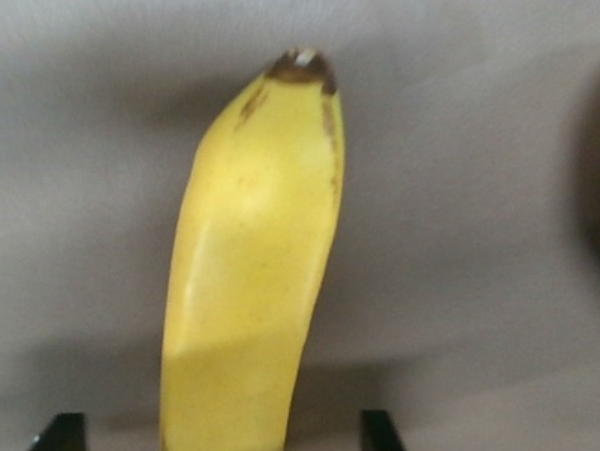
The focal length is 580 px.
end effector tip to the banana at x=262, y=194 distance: 0.08 m
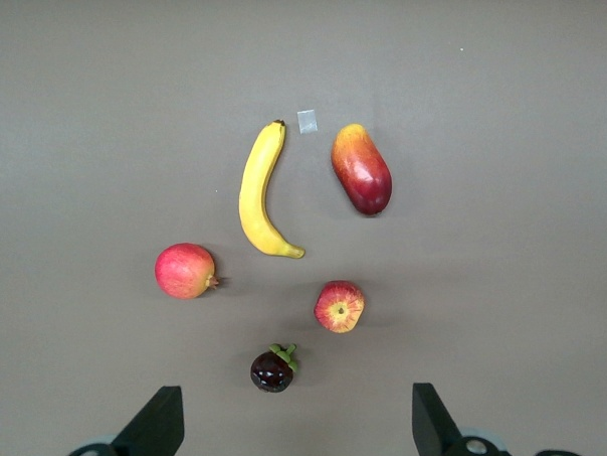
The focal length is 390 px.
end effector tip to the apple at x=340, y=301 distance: 0.35 m
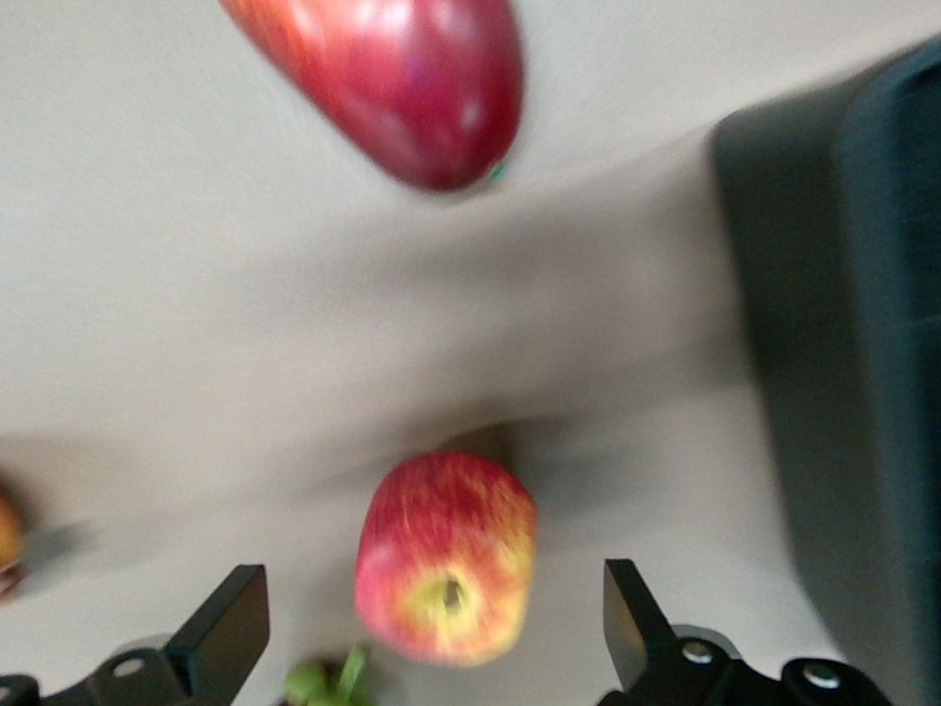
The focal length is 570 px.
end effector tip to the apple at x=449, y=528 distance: 0.03 m
